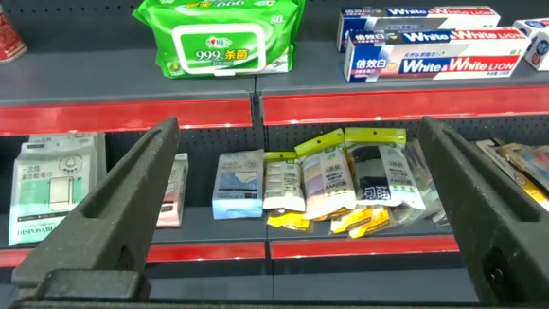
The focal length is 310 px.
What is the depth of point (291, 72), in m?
0.455
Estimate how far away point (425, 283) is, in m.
0.960
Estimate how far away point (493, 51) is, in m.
0.408
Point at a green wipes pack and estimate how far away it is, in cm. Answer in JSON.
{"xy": [224, 32], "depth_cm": 38.9}
